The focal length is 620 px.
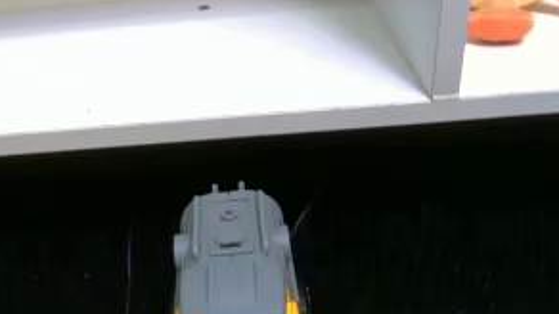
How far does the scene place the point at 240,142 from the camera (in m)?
0.463

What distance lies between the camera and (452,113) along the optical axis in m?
0.312

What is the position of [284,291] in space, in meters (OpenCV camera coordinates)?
(0.001, 0.051, 0.235)

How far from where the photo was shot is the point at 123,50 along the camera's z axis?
0.373m

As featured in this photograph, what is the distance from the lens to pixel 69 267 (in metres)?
0.349

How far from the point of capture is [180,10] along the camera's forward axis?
0.430m

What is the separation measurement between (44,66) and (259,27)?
0.439 feet

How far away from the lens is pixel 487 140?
45.7 centimetres

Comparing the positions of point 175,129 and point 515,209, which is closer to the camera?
point 175,129

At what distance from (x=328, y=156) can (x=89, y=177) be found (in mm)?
170

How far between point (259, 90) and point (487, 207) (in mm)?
164

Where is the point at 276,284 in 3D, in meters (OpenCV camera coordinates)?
(-0.002, 0.048, 0.236)

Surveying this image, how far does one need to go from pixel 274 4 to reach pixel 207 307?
0.259 meters

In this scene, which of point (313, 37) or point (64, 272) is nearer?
point (64, 272)

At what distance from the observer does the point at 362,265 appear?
34.9 cm

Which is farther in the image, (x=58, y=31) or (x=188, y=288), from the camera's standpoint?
(x=58, y=31)

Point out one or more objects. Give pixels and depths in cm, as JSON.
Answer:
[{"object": "shelf", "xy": [73, 73], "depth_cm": 34.8}]

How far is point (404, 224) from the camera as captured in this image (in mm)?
379
